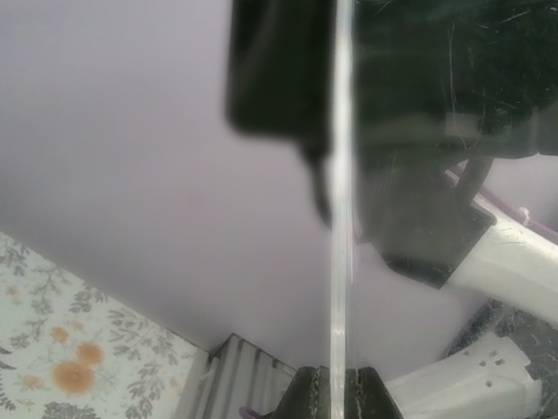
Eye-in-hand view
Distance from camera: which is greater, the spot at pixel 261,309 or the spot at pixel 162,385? the spot at pixel 261,309
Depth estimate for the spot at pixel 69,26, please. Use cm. 62.5 cm
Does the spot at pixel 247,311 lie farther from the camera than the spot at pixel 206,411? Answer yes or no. yes
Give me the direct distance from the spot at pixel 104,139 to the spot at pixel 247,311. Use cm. 30.4 cm
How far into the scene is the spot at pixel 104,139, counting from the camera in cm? 66.7 cm
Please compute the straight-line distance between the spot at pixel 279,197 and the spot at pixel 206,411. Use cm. 28.0 cm
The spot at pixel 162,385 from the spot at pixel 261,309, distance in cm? 19.3 cm
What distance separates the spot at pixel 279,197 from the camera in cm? 68.4 cm
